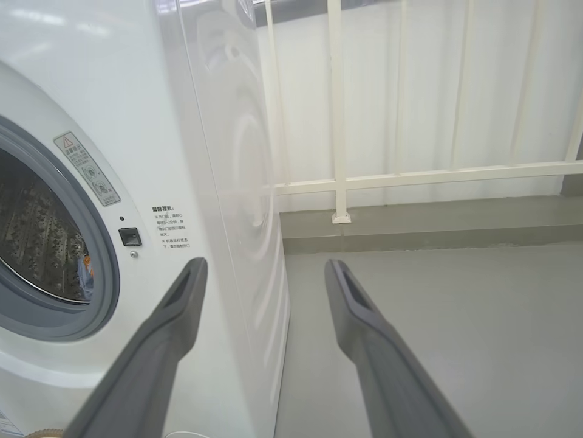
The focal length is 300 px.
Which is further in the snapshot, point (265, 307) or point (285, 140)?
point (285, 140)

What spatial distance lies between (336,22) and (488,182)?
834mm

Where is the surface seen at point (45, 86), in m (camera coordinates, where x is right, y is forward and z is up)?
(-0.216, 0.243, 0.118)

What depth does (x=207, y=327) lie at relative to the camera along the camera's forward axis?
1.084 feet

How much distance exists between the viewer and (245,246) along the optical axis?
41.0cm

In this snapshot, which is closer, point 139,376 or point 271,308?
point 139,376

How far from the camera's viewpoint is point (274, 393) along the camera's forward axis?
0.56 meters

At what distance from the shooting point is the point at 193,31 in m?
0.28

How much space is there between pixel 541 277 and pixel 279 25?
1158 millimetres

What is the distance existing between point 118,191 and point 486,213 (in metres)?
1.28

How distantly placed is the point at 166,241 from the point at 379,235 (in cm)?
96.0

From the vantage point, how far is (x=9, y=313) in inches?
15.59

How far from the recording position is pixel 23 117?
272 millimetres

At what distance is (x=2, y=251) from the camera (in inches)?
18.35

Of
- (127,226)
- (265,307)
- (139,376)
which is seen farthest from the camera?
(265,307)

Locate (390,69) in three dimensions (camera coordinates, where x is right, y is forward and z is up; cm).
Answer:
(33.6, 110.2, 51.2)

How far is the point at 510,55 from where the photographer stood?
3.424ft
